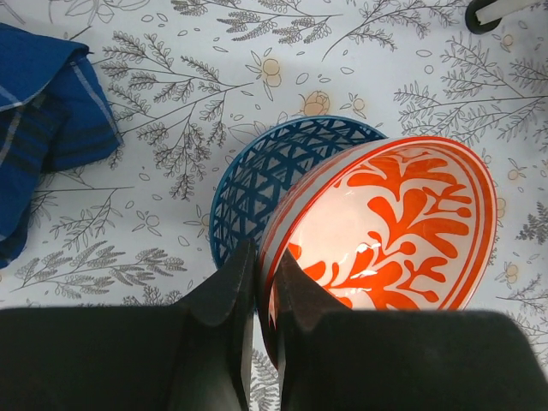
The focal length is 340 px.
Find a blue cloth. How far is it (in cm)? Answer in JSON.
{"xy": [57, 126], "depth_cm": 17.9}
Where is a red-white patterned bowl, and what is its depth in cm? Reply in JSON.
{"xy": [389, 223], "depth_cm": 17.2}
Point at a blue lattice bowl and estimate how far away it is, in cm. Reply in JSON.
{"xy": [272, 163], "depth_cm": 15.5}
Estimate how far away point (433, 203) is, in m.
0.160
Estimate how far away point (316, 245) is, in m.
0.169
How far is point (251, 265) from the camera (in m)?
0.118
